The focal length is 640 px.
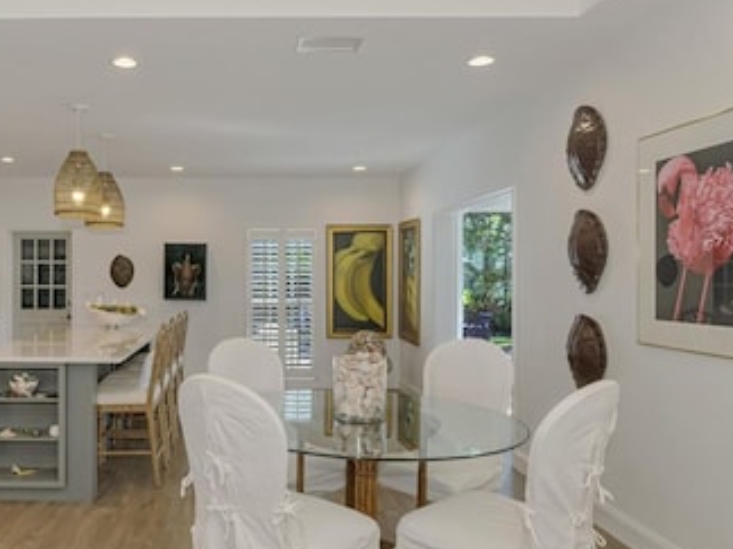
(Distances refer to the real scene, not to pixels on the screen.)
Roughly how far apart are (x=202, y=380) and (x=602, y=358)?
2355 mm

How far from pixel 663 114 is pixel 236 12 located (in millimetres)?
1965

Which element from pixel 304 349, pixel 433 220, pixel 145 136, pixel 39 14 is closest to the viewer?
pixel 39 14

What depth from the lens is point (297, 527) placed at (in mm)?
2062

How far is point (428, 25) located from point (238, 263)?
4.63m

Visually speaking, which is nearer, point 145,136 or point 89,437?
point 89,437

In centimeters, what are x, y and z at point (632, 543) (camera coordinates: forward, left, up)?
(338, -121, -129)

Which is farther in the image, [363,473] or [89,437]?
[89,437]

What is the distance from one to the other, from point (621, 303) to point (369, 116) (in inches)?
86.3

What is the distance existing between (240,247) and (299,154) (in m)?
1.69

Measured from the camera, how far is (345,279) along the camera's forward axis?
7.54 metres

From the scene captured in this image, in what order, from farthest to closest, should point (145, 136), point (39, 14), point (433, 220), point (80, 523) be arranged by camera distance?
point (433, 220), point (145, 136), point (80, 523), point (39, 14)

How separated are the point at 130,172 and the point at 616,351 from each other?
522 centimetres

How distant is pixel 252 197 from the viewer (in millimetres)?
7359

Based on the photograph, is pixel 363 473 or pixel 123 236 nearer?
pixel 363 473

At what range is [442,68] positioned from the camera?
3820 millimetres

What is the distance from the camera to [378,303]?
7640 millimetres

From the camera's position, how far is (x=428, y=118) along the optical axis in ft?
16.3

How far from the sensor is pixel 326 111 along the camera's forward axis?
4596 mm

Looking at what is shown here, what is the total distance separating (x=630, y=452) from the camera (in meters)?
3.43

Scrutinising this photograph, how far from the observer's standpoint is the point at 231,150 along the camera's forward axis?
5744 millimetres

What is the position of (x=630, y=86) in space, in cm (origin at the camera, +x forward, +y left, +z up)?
(346, -121, 90)

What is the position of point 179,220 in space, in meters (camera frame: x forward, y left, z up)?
(7.16, 2.19, 0.64)
